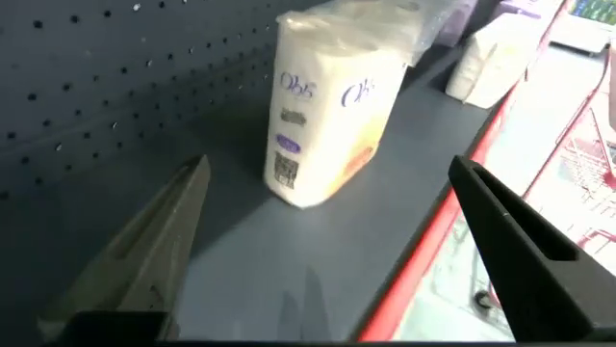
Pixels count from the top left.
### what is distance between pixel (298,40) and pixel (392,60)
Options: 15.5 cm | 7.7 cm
7.7 cm

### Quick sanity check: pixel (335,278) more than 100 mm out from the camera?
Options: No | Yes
Yes

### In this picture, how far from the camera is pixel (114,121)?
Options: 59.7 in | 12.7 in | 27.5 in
12.7 in

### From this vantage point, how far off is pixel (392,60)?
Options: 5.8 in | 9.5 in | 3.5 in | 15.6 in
9.5 in

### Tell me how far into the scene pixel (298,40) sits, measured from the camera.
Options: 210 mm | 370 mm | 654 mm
210 mm

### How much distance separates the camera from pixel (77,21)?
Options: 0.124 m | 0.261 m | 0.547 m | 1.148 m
0.261 m

